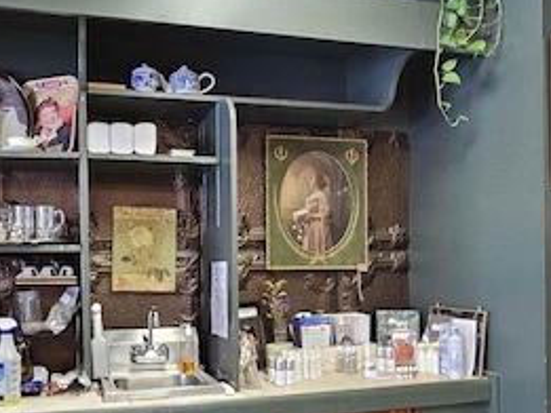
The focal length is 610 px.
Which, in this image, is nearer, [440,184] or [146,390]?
[146,390]

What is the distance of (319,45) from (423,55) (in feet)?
1.50

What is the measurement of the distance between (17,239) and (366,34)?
5.25ft

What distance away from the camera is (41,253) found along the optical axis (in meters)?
2.51

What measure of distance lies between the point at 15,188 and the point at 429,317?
194 centimetres

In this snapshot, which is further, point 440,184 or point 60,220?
point 440,184

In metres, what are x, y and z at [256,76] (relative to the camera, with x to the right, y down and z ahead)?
(-0.11, -0.61, 3.03)

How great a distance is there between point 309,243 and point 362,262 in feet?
0.95

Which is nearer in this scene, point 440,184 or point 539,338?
point 539,338

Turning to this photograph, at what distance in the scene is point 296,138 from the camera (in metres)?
3.06

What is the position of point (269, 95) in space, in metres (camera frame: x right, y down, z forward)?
(-0.05, -0.52, 3.05)

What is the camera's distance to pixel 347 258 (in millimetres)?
3074

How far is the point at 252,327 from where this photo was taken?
2768 mm

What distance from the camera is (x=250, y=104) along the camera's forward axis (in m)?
2.60

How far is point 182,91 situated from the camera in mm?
2504

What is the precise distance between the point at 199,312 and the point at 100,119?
991 millimetres

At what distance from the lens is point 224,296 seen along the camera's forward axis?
2.44m

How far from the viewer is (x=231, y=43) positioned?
9.41 ft

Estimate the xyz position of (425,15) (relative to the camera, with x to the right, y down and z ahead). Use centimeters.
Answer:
(58, -75, 267)

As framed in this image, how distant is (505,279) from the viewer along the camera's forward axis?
2.49 meters

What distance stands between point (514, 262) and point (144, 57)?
178 cm
